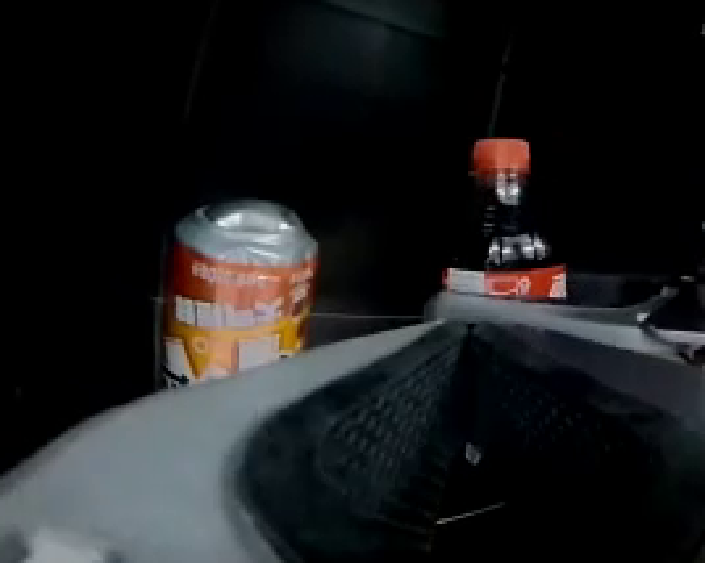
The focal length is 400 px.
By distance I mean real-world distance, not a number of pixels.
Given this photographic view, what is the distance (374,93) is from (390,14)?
0.246 ft

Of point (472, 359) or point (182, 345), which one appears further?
point (182, 345)

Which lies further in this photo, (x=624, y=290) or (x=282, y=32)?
(x=282, y=32)

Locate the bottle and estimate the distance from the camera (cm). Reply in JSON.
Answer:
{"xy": [498, 230], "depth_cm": 16.8}

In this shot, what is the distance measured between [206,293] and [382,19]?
0.917ft

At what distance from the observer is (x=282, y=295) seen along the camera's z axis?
17.1 centimetres

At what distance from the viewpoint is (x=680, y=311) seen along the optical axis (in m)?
0.107

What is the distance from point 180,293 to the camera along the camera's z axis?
0.168m

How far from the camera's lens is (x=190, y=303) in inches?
6.54

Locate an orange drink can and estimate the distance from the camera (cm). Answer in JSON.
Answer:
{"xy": [240, 290], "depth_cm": 16.3}

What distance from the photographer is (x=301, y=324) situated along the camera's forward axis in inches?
7.29

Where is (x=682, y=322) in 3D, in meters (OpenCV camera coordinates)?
(0.096, 0.020, 0.099)

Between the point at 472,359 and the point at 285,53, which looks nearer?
the point at 472,359

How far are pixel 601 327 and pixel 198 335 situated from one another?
148mm

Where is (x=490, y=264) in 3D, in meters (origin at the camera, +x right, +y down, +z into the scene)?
(0.058, -0.005, 0.165)

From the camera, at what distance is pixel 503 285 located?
161 mm

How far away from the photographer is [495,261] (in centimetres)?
16.4

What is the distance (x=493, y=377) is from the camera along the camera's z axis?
103 millimetres

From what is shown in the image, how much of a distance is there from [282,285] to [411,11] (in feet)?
0.932
